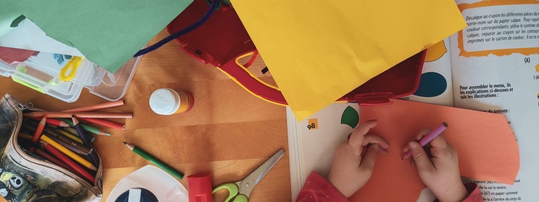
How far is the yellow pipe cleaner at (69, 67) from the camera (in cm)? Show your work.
Opposite edges: (75, 56), (64, 81)
True size across the line of sight ≈ 3.5 cm
Size in pixels = √((75 - 64)² + (81 - 56)²) = 27 px
Focal length ≈ 310 px
Distance = focal length · true size / size in pixels = 310 · 3.5 / 27 = 40.2 cm
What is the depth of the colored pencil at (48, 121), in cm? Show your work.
Opposite edges: (32, 117), (69, 126)
True size across the line of sight ≈ 5.4 cm
Size in pixels = √((69 - 32)² + (126 - 117)²) = 38 px
Distance = focal length · true size / size in pixels = 310 · 5.4 / 38 = 44.1 cm
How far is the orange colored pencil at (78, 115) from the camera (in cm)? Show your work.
Opposite edges: (23, 114), (133, 115)
True size across the line of sight ≈ 15.8 cm
Size in pixels = √((133 - 23)² + (115 - 114)²) = 110 px
Distance = focal length · true size / size in pixels = 310 · 15.8 / 110 = 44.5 cm
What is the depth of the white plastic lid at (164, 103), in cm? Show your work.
Opposite edges: (148, 101), (180, 101)
True size across the line of sight ≈ 3.9 cm
Size in pixels = 180 - 148 = 32 px
Distance = focal length · true size / size in pixels = 310 · 3.9 / 32 = 37.8 cm
